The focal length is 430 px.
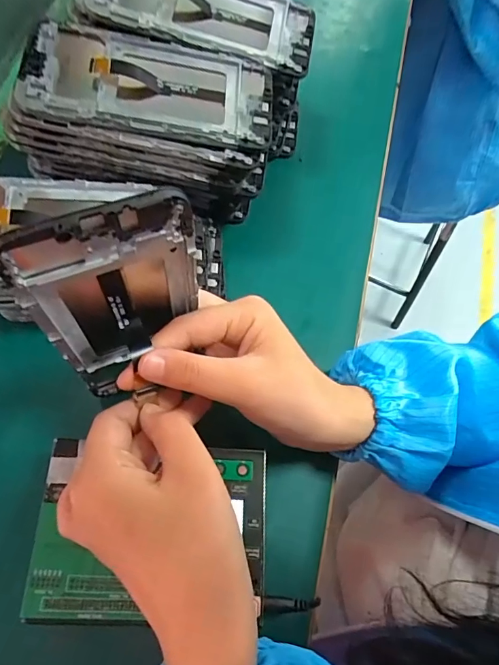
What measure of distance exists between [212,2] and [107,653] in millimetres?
444

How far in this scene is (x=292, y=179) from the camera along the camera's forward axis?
0.401m

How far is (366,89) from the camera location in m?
0.495

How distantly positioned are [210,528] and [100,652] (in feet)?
0.431

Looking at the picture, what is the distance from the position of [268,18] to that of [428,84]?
426 mm

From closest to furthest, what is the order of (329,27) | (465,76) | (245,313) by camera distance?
(245,313), (329,27), (465,76)

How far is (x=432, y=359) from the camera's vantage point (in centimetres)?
26.1

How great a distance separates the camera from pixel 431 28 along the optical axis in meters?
0.631

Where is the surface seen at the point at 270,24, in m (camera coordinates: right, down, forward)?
(0.017, -0.225, 0.360)

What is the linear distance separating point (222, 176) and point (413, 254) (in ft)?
3.969

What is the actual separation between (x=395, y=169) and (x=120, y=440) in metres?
0.753

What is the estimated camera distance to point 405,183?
2.658ft

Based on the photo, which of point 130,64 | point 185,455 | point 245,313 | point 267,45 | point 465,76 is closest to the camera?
point 185,455

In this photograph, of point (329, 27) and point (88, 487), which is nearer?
point (88, 487)

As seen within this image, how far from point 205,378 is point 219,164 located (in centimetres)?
16.1

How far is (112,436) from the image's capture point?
193mm

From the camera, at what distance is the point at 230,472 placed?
0.801ft

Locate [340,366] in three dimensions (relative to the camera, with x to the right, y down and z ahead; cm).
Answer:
(6.1, 2.5, 28.1)

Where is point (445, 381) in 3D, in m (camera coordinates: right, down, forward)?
(0.115, 0.031, 0.249)

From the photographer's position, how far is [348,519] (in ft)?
1.342

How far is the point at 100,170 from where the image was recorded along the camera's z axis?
0.320 m

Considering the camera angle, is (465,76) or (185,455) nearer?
(185,455)
